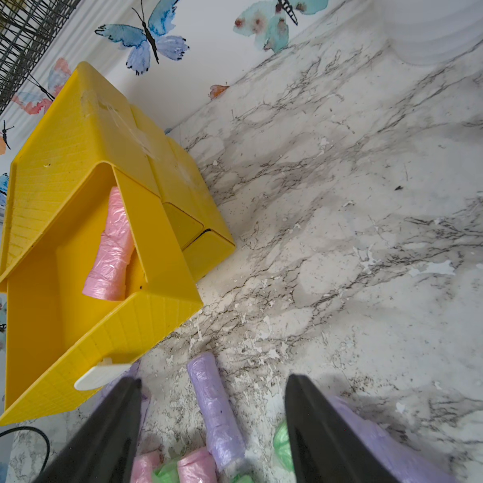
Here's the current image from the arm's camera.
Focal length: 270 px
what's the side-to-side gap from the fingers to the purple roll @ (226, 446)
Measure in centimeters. 2.0 cm to the right.
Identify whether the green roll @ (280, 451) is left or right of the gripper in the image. Right.
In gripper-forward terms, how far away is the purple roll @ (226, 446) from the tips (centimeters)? 10.1 cm.
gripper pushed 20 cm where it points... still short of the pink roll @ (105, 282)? No.
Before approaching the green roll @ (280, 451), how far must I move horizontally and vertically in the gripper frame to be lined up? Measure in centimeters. 6.9 cm to the right and 19.1 cm down.
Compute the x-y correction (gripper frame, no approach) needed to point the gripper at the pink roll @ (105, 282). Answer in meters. 0.092 m to the left and 0.054 m down.
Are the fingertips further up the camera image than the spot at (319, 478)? Yes.
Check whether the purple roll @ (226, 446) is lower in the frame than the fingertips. Yes.
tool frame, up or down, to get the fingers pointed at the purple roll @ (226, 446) Down.
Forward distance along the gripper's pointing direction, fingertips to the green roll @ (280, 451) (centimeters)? 8.2 cm.
